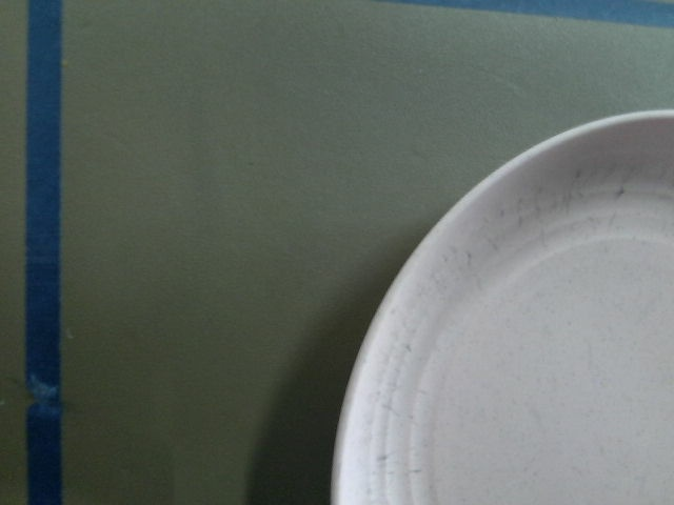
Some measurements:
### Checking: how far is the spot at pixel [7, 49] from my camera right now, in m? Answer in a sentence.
The spot at pixel [7, 49] has a depth from the camera of 0.151 m.

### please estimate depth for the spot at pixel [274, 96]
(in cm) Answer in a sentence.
The spot at pixel [274, 96] has a depth from the camera of 16.5 cm.

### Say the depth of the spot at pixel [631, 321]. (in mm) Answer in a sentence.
Relative to the camera, the spot at pixel [631, 321] sits at a depth of 172 mm.

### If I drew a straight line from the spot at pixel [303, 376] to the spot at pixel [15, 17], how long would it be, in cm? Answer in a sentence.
Between the spot at pixel [303, 376] and the spot at pixel [15, 17], the distance is 14.6 cm.

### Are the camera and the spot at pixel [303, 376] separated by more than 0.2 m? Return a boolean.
False

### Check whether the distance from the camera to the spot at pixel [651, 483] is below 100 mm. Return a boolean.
False

